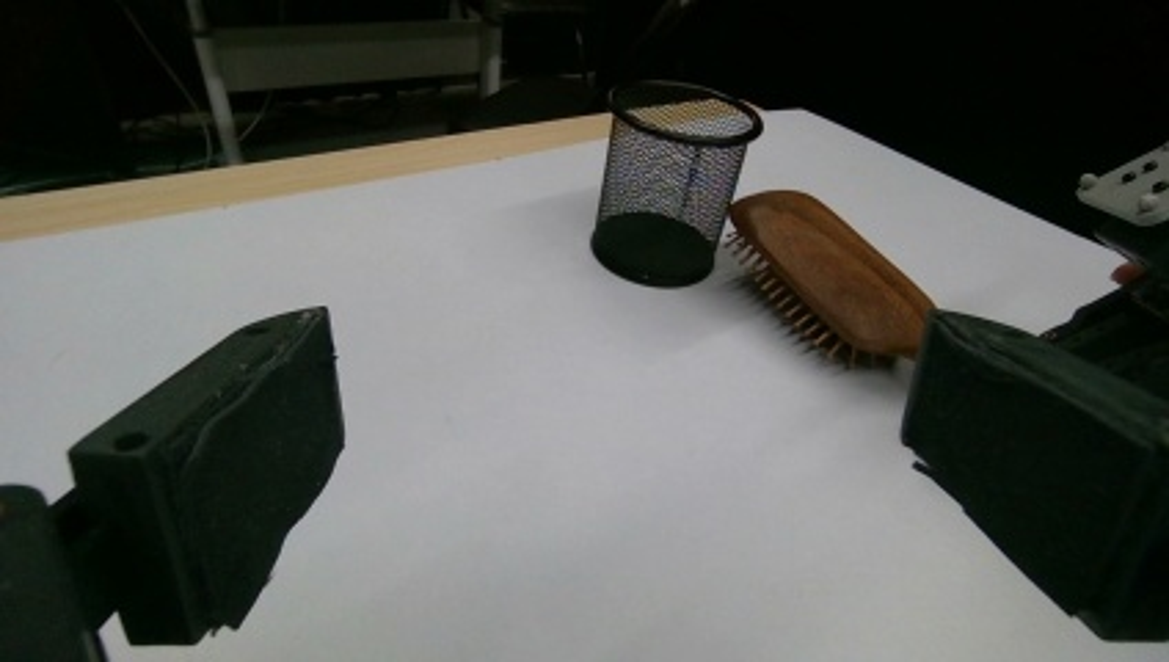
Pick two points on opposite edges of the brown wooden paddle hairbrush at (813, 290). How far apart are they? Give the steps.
Real size ≈ 6.6 cm
Edge pixels: (786, 322), (861, 237)
Size in the image = sqrt((861 - 786)^2 + (322 - 237)^2) = 113 px
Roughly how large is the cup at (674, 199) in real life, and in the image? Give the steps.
Real size ≈ 12.4 cm
Edge pixels: (663, 284), (689, 87)
Size in the image = sqrt((689 - 663)^2 + (284 - 87)^2) = 199 px
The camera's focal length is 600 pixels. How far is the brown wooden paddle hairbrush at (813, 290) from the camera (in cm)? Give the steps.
Depth = focal length * real size / size in the image = 600 * 6.6 / 113 = 35.0 cm
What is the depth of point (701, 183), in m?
0.329
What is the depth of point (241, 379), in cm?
6.9
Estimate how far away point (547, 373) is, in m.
0.304
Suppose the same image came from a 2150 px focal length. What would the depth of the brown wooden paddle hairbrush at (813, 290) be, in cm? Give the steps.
Depth = focal length * real size / size in the image = 2150 * 6.6 / 113 = 125.6 cm
